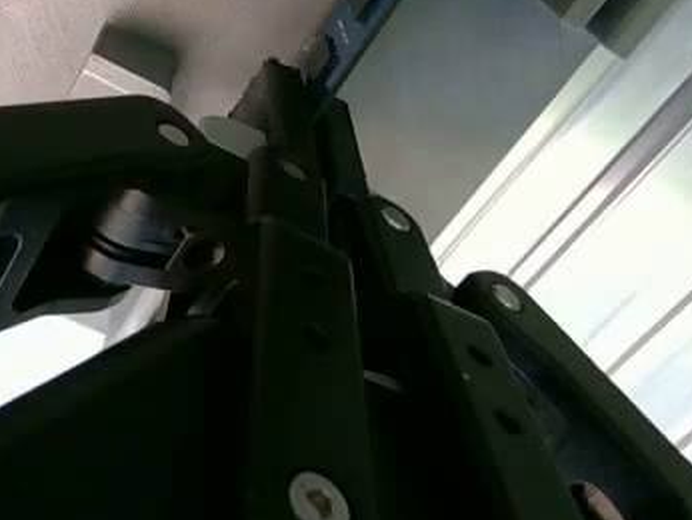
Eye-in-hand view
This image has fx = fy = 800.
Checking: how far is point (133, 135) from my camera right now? Point (133, 135) sits about 0.109 metres away.
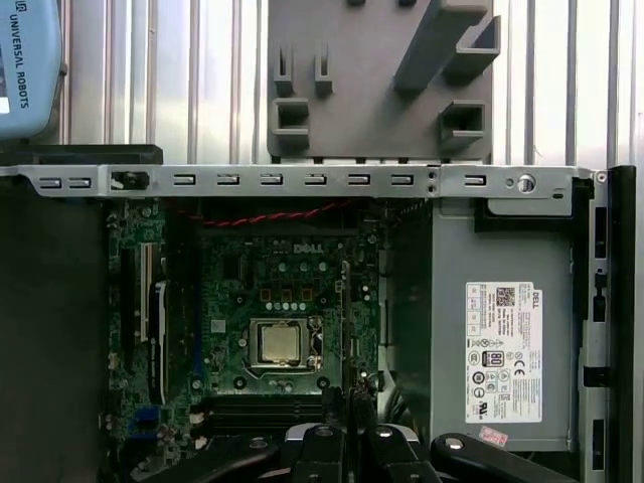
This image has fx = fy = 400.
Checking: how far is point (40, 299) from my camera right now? Point (40, 299) sits about 0.279 metres away.
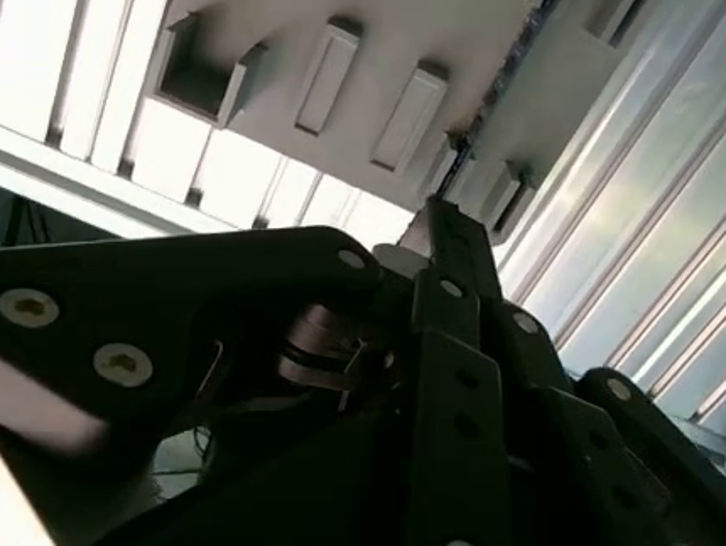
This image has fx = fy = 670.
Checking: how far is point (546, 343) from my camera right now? Point (546, 343) sits about 0.127 metres away.
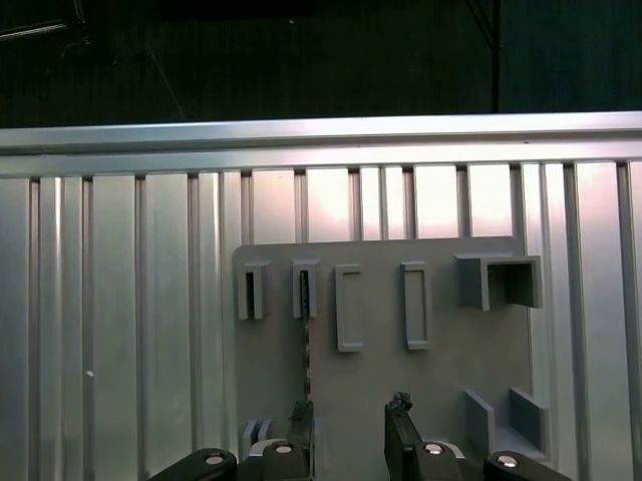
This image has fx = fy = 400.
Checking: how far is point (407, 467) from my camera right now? Point (407, 467) sits about 0.119 metres away.
